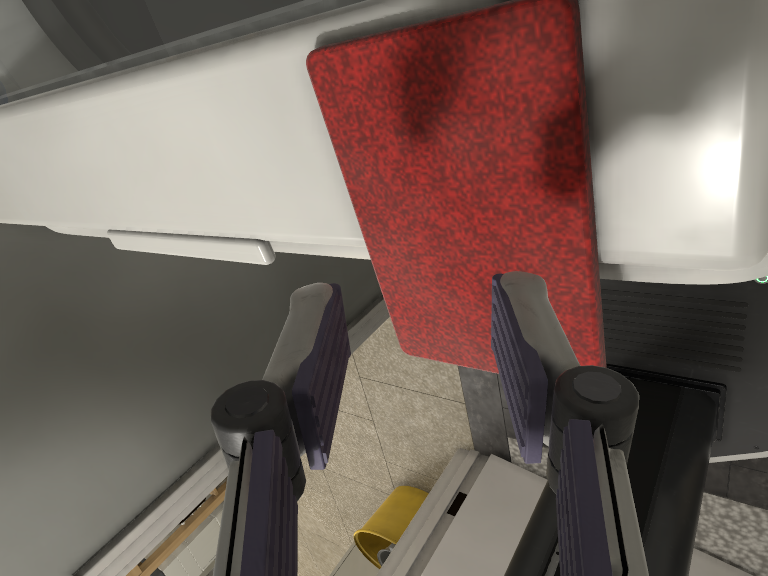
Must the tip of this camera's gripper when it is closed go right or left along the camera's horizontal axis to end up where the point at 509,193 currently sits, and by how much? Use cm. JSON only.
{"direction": "right", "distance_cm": 3.5}

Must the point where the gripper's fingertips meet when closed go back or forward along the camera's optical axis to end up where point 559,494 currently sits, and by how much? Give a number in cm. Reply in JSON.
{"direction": "back", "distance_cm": 3.8}

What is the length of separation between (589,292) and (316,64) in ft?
0.428

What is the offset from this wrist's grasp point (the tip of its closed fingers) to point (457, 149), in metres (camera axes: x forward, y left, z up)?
(0.047, -0.017, 0.063)

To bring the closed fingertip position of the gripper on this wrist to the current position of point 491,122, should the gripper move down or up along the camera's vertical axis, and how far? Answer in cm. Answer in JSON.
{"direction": "up", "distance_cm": 6.9}

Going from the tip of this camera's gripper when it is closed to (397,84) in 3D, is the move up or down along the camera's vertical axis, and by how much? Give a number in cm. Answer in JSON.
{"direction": "up", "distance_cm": 8.5}

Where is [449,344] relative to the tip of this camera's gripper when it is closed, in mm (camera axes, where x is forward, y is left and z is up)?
(110, -22, -12)

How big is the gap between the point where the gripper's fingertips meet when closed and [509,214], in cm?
7.5

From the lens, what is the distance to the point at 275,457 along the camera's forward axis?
0.307ft

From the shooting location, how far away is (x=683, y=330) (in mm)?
928

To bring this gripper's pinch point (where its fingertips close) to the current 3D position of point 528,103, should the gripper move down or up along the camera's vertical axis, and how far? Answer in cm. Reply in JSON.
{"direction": "up", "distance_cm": 7.1}

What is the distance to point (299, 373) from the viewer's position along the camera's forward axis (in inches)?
4.35

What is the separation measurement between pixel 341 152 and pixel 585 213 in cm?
9.8

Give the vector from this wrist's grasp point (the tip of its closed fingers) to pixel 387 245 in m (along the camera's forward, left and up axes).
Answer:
(0.094, 0.007, 0.033)

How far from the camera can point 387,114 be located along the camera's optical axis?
19.0 centimetres

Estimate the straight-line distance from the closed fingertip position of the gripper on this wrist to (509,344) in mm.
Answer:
26

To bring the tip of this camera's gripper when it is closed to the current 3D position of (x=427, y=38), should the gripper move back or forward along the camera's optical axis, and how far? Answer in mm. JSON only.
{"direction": "forward", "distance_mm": 30}

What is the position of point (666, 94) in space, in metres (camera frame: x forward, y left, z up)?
(0.147, -0.079, 0.054)

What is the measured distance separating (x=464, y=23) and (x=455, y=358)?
0.480ft

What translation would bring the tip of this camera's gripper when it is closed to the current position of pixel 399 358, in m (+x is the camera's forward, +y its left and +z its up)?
(1.688, -0.045, -0.232)
